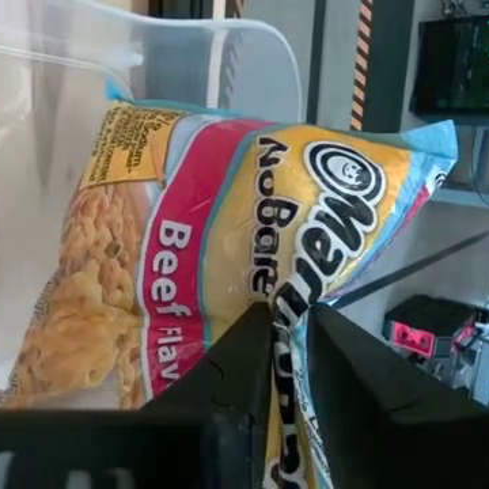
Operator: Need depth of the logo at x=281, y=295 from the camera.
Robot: approx. 10.6cm
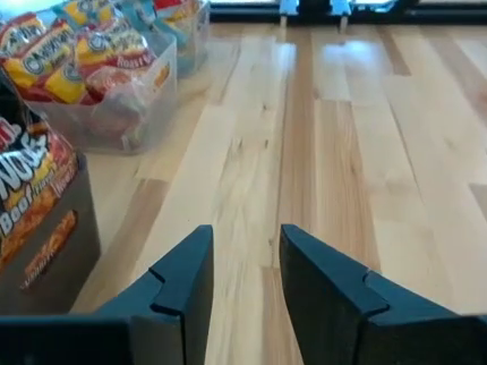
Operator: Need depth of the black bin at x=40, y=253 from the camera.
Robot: approx. 20.1cm
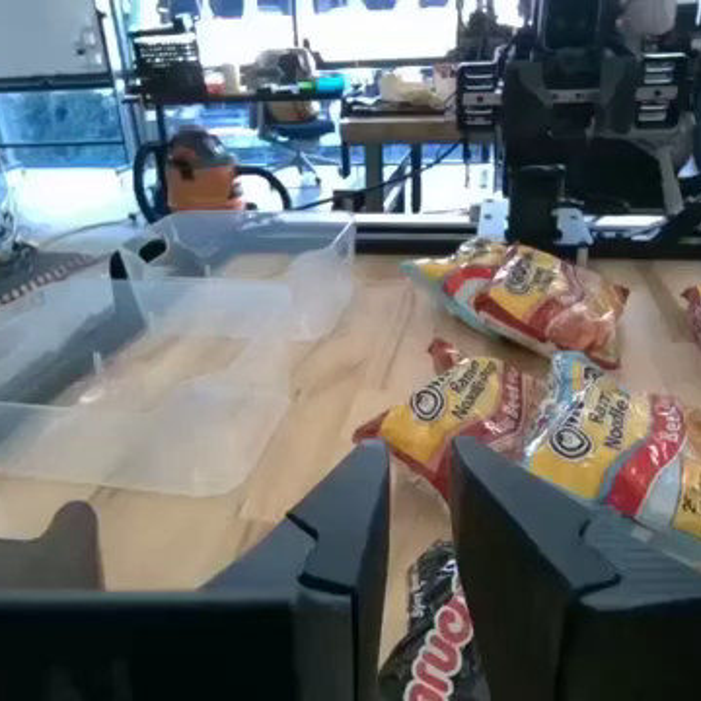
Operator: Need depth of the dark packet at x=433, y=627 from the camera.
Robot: approx. 21.4cm
